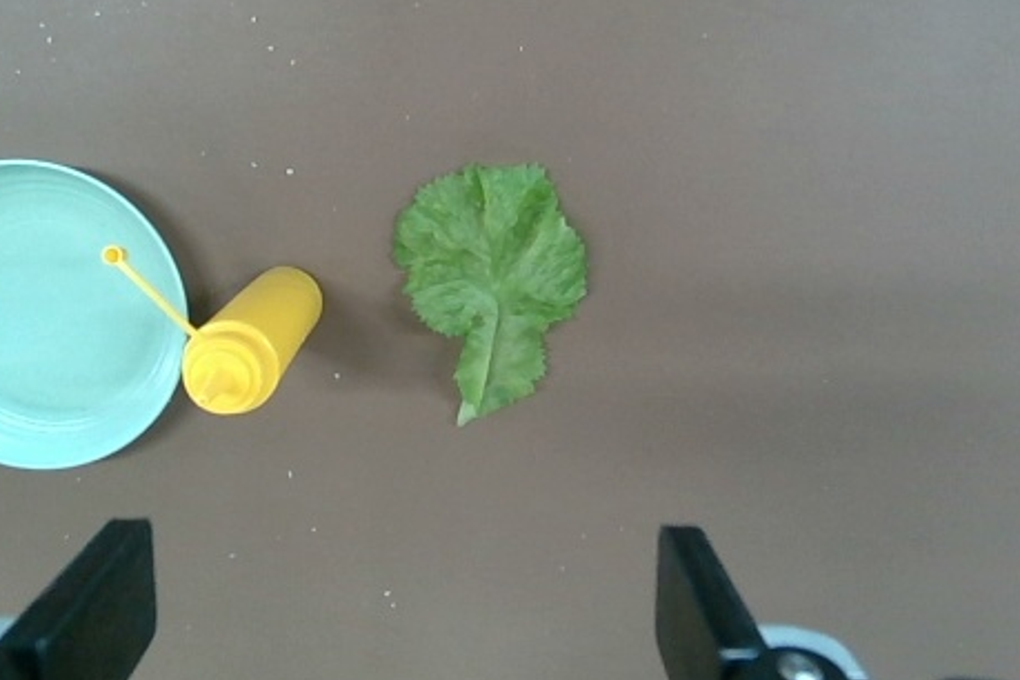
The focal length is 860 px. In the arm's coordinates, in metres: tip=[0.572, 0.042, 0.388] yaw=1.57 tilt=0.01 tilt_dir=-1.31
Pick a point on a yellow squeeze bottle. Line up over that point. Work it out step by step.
Yellow squeeze bottle: at (245, 350)
Where the gripper would land: (454, 255)
Offset right in the picture ≈ -0.097 m
Offset up in the picture ≈ -0.024 m
Picture right, in the arm's axes = (cos(yaw), sin(yaw)) = (cos(1.57), sin(1.57)) = (0.001, 1.000)
Picture up, in the arm's axes = (-sin(yaw), cos(yaw)) = (-1.000, 0.001)
Move = offset right × picture right + offset up × picture up = -0.097 × (0.001, 1.000) + (-0.024) × (-1.000, 0.001) = (0.024, -0.097) m
Goal = tip + move = (0.572, 0.042) + (0.024, -0.097) = (0.596, -0.055) m
Distance to move = √(0.024² + (-0.097)²) = 0.100 m
Already lined up (within 0.02 m)? 0.100 ≥ 0.02, so no
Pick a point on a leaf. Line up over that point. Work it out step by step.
Leaf: at (492, 256)
Where the gripper would land: (454, 255)
Offset right in the picture ≈ 0.023 m
Offset up in the picture ≈ -0.001 m
Picture right, in the arm's axes = (cos(yaw), sin(yaw)) = (cos(1.57), sin(1.57)) = (0.001, 1.000)
Picture up, in the arm's axes = (-sin(yaw), cos(yaw)) = (-1.000, 0.001)
Move = offset right × picture right + offset up × picture up = 0.023 × (0.001, 1.000) + (-0.001) × (-1.000, 0.001) = (0.001, 0.023) m
Goal = tip + move = (0.572, 0.042) + (0.001, 0.023) = (0.573, 0.065) m
Distance to move = √(0.001² + 0.023²) = 0.023 m
Already lined up (within 0.02 m)? 0.023 ≥ 0.02, so no
